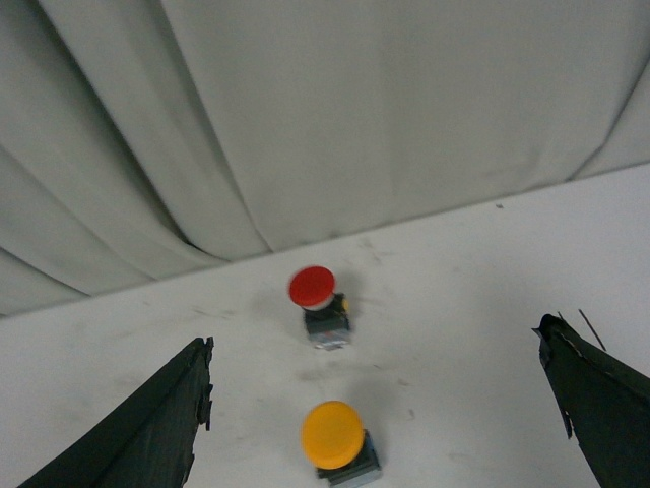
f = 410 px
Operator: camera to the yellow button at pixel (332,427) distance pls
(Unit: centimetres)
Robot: Roughly 23.9 cm.
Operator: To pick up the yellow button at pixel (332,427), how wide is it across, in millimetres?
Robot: Roughly 36 mm.
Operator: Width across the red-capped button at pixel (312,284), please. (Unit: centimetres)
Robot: Roughly 3.5 cm.
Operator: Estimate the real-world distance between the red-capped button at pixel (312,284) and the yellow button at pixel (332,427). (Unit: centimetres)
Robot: Roughly 10.9 cm.
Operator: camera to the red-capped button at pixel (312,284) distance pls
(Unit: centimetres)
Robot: Roughly 31.3 cm.
